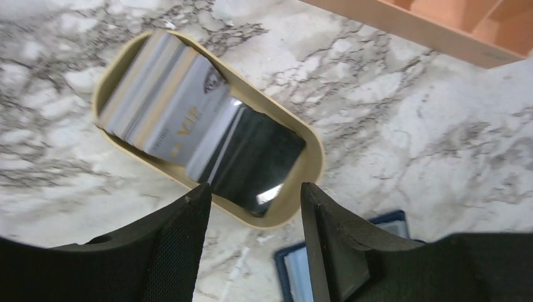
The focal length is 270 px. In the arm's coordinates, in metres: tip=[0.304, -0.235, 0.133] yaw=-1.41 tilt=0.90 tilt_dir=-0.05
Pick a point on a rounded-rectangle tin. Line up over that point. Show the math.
Rounded-rectangle tin: pixel (314, 156)
Going straight down, the gripper lands at: (231, 174)
Error right in the image ≈ 0.077 m
Error up in the image ≈ 0.016 m
Image right, in the arm's axes = (cos(yaw), sin(yaw)) = (cos(-1.41), sin(-1.41)) = (0.160, -0.987)
Image up, in the arm's axes = (-sin(yaw), cos(yaw)) = (0.987, 0.160)
Move = error right * image right + error up * image up = 0.077 * (0.160, -0.987) + 0.016 * (0.987, 0.160) = (0.028, -0.073) m
Goal = tip + move = (0.304, -0.235) + (0.028, -0.073) = (0.332, -0.308) m
Length of the move = sqrt(0.028^2 + (-0.073)^2) = 0.078 m
Already lined up (within 0.02 m)? 0.078 >= 0.02, so no
